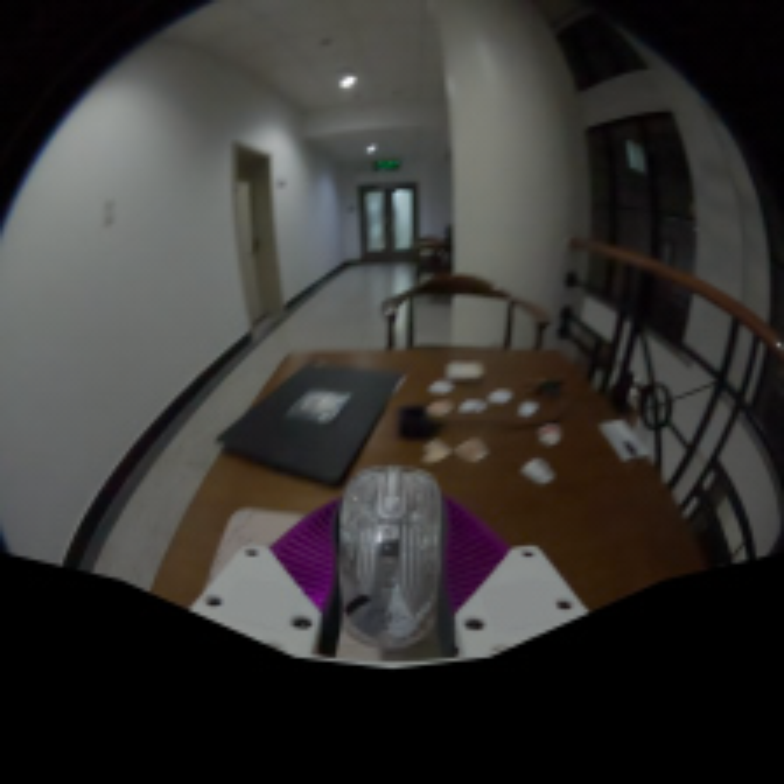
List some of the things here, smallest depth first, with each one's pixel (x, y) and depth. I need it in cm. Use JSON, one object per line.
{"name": "white paper piece", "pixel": [537, 470], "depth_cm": 38.4}
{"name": "white paper piece", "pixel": [621, 435], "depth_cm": 42.3}
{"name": "black laptop", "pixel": [313, 425], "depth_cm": 47.4}
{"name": "white paper piece", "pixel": [498, 397], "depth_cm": 54.7}
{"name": "wooden chair", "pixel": [439, 285], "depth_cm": 134.4}
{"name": "wooden chair", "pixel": [432, 253], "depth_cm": 428.9}

